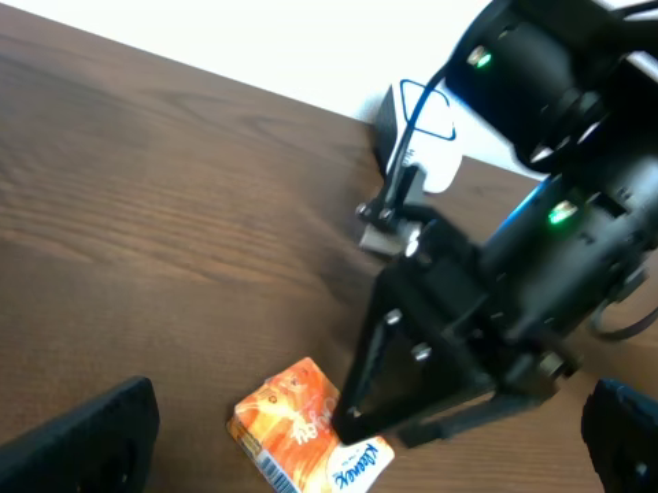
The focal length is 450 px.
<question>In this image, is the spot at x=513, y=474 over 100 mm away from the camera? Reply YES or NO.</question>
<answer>YES.</answer>
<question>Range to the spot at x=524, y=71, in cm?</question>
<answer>18.9 cm.</answer>
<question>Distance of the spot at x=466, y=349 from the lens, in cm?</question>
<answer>17.4 cm.</answer>
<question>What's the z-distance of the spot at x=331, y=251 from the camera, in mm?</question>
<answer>374 mm.</answer>
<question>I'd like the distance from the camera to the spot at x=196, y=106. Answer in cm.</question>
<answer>46.9 cm.</answer>
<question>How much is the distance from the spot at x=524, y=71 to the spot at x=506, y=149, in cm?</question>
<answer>51.0 cm.</answer>
